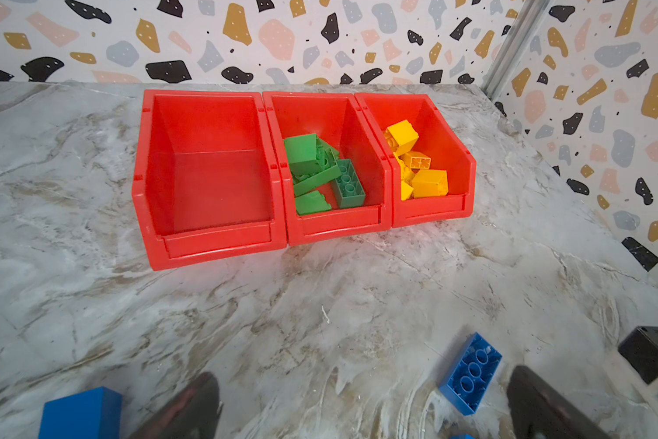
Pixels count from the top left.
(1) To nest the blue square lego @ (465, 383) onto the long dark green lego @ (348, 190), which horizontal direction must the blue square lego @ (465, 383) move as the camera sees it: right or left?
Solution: left
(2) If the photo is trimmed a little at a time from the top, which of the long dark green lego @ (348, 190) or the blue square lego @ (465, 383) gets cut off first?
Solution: the long dark green lego
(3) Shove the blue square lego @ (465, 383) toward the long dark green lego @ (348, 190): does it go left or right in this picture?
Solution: left
